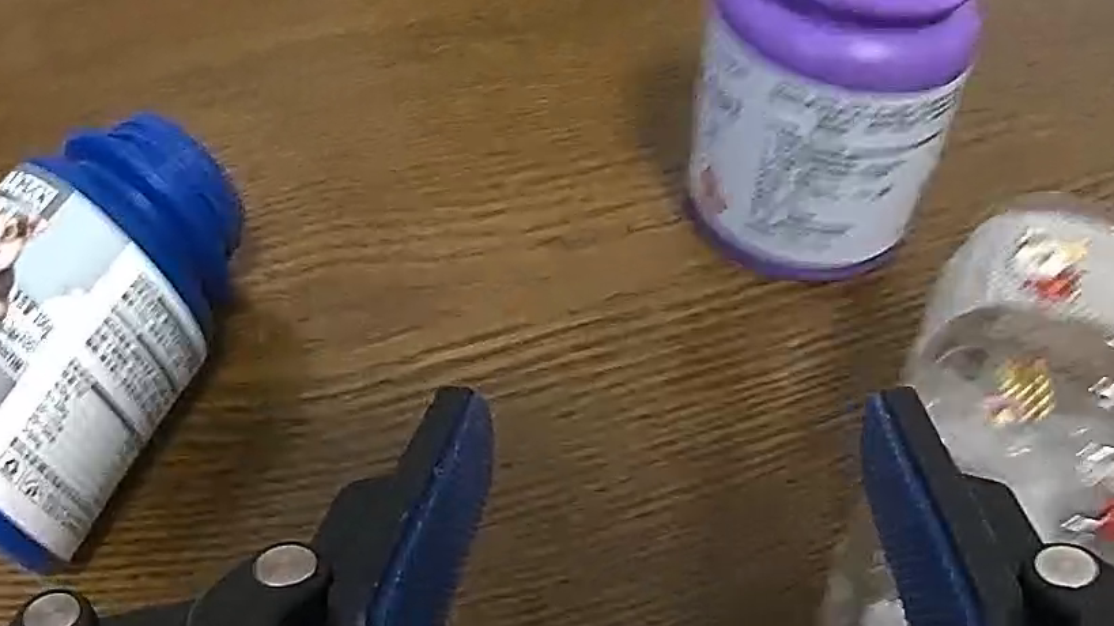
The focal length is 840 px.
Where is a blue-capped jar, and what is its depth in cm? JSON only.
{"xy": [17, 376], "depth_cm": 11.4}
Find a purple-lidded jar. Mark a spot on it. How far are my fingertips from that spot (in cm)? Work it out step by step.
Where the fingertips would meet: at (670, 408), depth ≈ 13.1 cm
Purple-lidded jar: at (841, 44), depth ≈ 16.4 cm
Ahead = object depth - fingertip depth = 16.4 - 13.1 = 3.3 cm
Right of the fingertips ≈ 3.4 cm
Down from the fingertips ≈ -6.4 cm
Distance = sqrt(ahead^2 + right^2 + down^2) = sqrt(3.3^2 + 3.4^2 + (-6.4)^2) = 8.0 cm
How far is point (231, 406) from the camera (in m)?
0.17
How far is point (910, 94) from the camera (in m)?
0.17
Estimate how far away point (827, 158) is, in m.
0.18
